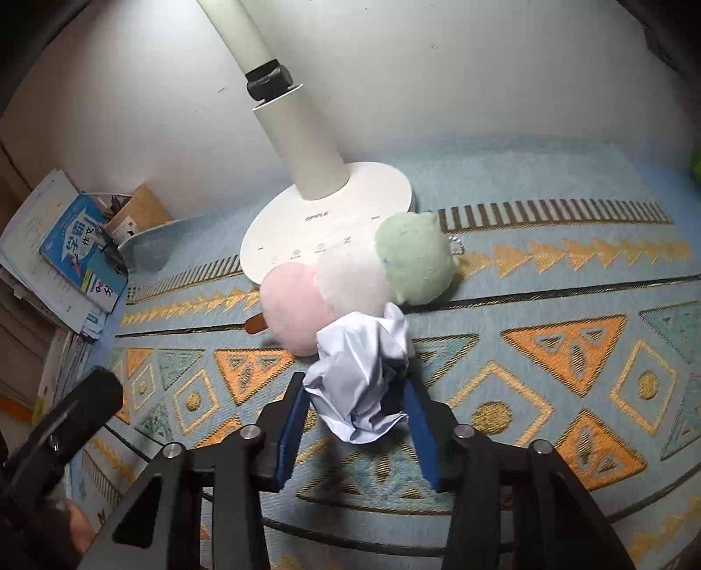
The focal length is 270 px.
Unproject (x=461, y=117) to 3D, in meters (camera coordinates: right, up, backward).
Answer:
(0.104, 0.186, -0.195)

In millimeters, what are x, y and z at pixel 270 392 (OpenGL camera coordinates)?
(-51, -50, -154)

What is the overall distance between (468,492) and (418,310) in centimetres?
10.8

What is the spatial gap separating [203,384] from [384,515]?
0.155m

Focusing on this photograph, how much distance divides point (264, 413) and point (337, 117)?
26.2 centimetres

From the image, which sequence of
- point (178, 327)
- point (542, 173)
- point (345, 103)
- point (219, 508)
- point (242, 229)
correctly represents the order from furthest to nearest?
point (242, 229) > point (178, 327) > point (345, 103) > point (542, 173) > point (219, 508)

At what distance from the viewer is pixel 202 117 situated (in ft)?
0.699

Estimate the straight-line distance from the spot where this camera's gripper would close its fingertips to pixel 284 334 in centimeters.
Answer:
4.8

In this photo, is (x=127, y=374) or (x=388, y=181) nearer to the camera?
(x=388, y=181)

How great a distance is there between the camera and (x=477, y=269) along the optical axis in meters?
0.149

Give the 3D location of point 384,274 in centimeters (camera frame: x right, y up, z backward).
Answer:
(1.6, 1.9, -13.6)

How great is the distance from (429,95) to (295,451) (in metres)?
0.283

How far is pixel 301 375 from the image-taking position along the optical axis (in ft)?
0.377

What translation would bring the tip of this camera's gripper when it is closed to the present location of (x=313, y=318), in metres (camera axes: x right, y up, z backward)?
(-0.022, 0.032, -0.012)

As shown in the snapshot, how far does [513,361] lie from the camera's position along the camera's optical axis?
0.376 feet

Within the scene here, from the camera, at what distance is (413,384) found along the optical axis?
106mm

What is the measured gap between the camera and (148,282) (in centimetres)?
32.5

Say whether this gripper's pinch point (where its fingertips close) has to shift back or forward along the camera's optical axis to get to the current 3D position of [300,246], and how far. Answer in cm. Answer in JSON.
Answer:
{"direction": "forward", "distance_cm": 6.3}

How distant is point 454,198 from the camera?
18.9 centimetres

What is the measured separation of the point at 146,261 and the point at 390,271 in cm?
37.1

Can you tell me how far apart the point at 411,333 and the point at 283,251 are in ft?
0.379

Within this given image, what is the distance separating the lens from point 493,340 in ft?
0.407

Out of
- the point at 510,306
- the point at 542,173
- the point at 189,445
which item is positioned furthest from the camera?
the point at 542,173

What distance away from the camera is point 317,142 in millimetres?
183

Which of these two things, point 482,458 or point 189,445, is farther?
point 189,445

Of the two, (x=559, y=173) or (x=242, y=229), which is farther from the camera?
(x=242, y=229)

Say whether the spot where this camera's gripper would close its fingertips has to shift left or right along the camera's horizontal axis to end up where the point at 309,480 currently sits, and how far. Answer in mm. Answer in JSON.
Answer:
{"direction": "left", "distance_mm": 23}
